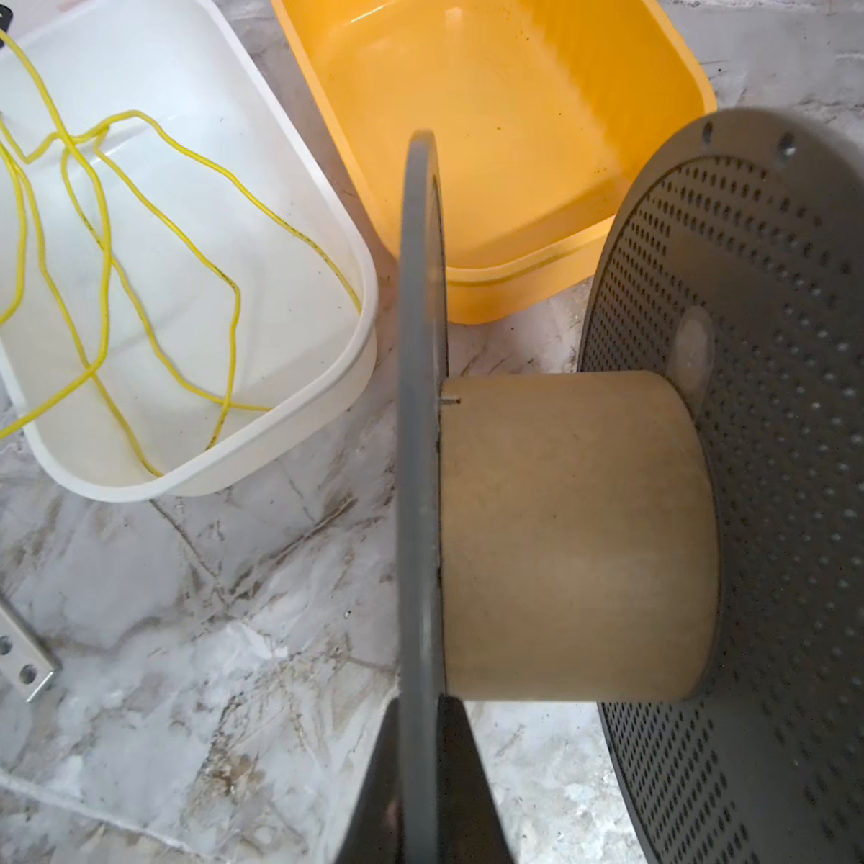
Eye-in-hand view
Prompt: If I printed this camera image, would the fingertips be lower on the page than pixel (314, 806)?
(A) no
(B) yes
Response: A

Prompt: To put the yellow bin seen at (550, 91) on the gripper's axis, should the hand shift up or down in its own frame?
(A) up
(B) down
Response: A

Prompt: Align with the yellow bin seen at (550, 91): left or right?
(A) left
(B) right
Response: B

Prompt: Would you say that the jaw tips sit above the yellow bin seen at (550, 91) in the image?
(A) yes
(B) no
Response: B

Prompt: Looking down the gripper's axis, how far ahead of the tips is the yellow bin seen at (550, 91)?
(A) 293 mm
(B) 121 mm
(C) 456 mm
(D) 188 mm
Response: A

